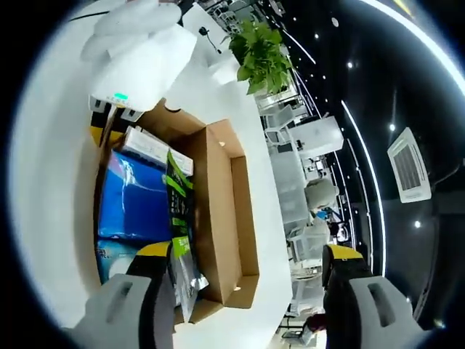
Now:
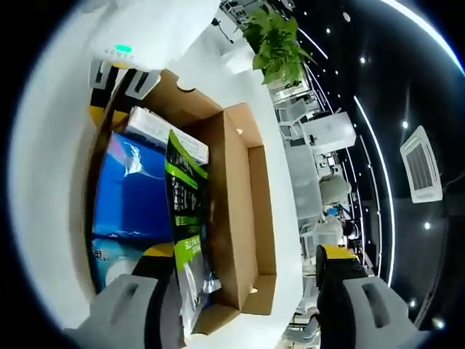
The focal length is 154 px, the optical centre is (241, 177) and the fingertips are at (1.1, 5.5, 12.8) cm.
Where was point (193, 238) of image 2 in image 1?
[184, 238]
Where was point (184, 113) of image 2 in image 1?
[171, 129]
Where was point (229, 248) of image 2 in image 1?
[212, 250]
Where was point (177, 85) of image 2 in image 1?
[165, 106]
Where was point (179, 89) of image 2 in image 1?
[167, 109]
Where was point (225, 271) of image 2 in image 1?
[210, 270]
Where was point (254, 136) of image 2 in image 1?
[236, 147]
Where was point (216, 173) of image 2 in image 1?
[199, 183]
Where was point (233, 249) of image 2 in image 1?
[215, 251]
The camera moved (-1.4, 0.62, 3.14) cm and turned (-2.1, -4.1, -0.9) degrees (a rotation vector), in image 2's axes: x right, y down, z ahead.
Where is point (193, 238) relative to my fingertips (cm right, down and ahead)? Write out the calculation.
Same point in image 1: (184, 238)
Lens distortion: small
Corrected for the turn = (184, 238) rotated by (2.1, 4.1, 0.9) degrees = (196, 229)
Disparity in y = 229 − 238 = -9 px, too small to triangulate
Estimated depth ≈ 13.7 cm
Right of the camera ≈ -4.6 cm
Down from the camera ≈ 6.0 cm
From the fingertips = (right, down, depth) − fingertips = (-4.6, 6.0, 13.7) − (1.1, 5.5, 12.8) = (-5.7, 0.5, 0.9) cm
Is that point where the fingertips would close? no
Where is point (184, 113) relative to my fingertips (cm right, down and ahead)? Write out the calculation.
Same point in image 1: (171, 129)
Lens distortion: too large to triangulate
Estimated depth ≈ 20.8 cm
Right of the camera ≈ -8.5 cm
Down from the camera ≈ -9.7 cm
From the fingertips = (right, down, depth) − fingertips = (-8.5, -9.7, 20.8) − (1.1, 5.5, 12.8) = (-9.6, -15.2, 8.0) cm
Is that point where the fingertips would close? no
